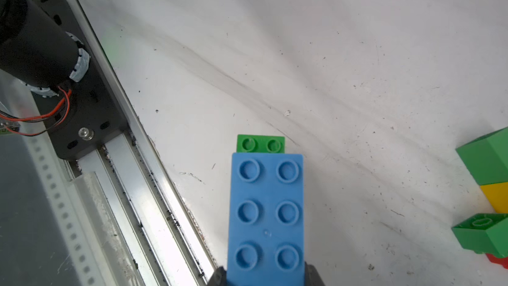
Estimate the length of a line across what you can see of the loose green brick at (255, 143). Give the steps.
Real size ~ 3.1 cm
Edges: (237, 143), (285, 144)
Size in pixels = sqrt((285 - 237)**2 + (144 - 143)**2) = 48 px
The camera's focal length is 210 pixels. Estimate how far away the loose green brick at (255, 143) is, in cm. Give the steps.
Depth = focal length * real size / size in pixels = 210 * 3.1 / 48 = 13.6 cm
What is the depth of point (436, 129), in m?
0.219
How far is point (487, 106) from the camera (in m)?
0.225
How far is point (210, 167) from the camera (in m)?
0.209
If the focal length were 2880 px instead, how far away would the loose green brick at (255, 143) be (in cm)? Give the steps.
Depth = focal length * real size / size in pixels = 2880 * 3.1 / 48 = 186.0 cm
